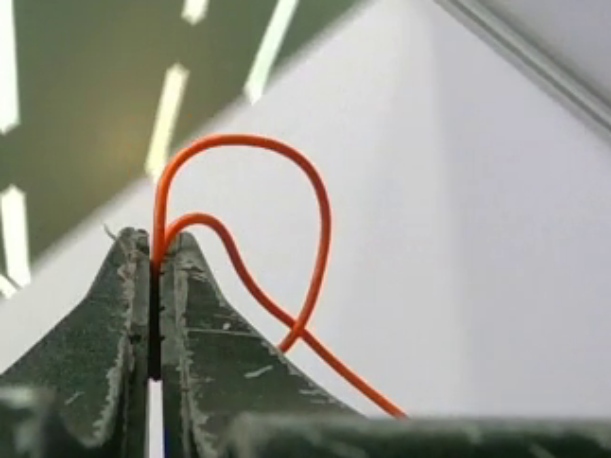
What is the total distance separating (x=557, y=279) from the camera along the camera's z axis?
965mm

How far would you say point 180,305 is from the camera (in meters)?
0.11

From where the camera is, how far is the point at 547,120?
1.05 meters

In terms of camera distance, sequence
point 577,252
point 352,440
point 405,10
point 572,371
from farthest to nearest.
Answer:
point 405,10, point 577,252, point 572,371, point 352,440

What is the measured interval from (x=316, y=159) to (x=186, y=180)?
15.4 centimetres

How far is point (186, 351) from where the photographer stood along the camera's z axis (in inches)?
3.75

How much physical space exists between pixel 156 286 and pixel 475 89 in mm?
965

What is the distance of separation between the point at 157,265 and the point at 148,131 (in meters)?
0.96

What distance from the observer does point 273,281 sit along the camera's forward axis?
2.846 feet

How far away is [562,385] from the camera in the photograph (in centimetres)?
91.4

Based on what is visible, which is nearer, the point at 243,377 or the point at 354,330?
the point at 243,377

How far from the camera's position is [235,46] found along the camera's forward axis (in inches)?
46.34

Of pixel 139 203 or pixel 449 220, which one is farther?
pixel 449 220

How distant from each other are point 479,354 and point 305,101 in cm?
33.4

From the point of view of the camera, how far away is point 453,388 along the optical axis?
0.88 meters

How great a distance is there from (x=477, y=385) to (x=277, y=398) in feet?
2.73

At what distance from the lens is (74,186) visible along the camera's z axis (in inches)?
39.08

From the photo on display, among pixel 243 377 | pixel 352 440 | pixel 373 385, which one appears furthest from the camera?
pixel 373 385

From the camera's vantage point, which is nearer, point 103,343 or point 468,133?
point 103,343

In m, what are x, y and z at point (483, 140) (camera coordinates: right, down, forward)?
(0.205, -0.106, 1.014)

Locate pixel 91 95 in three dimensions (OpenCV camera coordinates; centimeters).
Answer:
(-28.7, -17.8, 106.0)

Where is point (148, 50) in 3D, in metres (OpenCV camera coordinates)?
(-0.222, -0.252, 1.124)

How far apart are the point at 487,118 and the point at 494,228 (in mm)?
146
